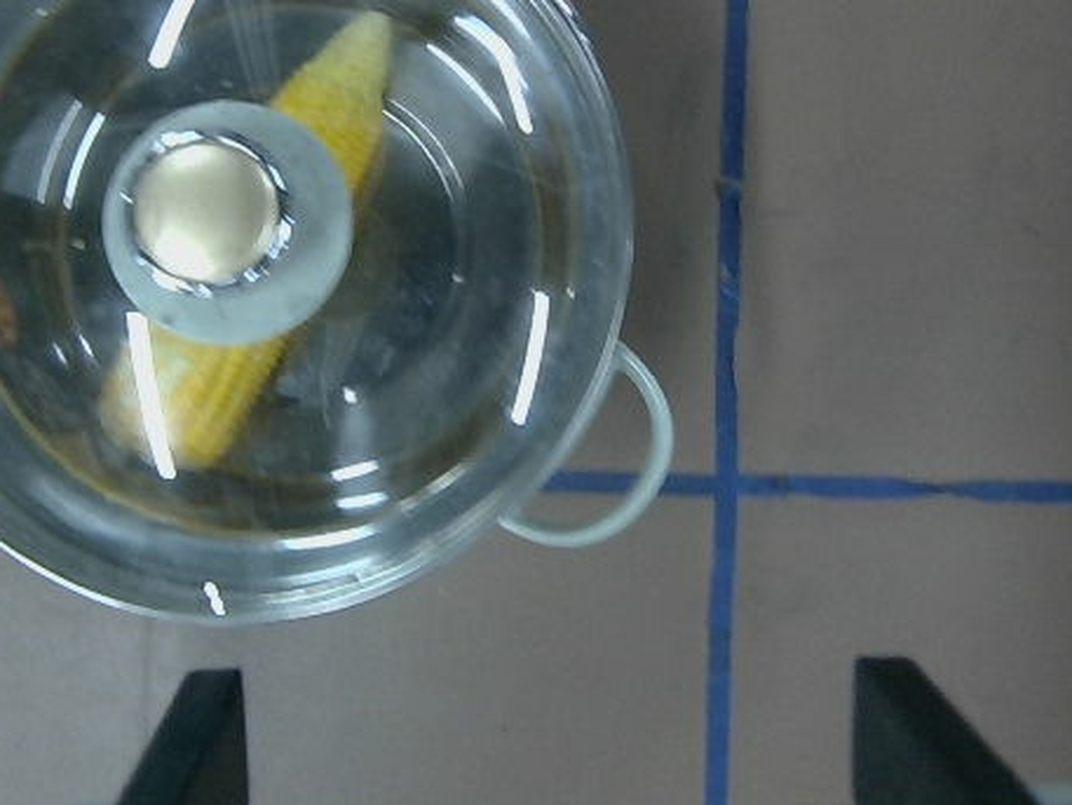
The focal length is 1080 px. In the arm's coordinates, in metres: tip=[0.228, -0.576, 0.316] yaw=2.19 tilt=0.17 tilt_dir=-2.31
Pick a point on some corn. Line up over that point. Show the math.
Corn: pixel (209, 383)
Where the gripper would land: (524, 523)
Error right in the picture ≈ -0.111 m
Error up in the picture ≈ 0.048 m
Picture right, in the arm's axes = (cos(yaw), sin(yaw)) = (cos(2.19), sin(2.19)) = (-0.580, 0.814)
Picture up, in the arm's axes = (-sin(yaw), cos(yaw)) = (-0.814, -0.580)
Move = error right * picture right + error up * picture up = -0.111 * (-0.580, 0.814) + 0.048 * (-0.814, -0.580) = (0.025, -0.118) m
New position = tip + move = (0.228, -0.576) + (0.025, -0.118) = (0.253, -0.694) m
Length of the move = sqrt(0.025^2 + (-0.118)^2) = 0.121 m
Already lined up (within 0.02 m)? 0.121 >= 0.02, so no
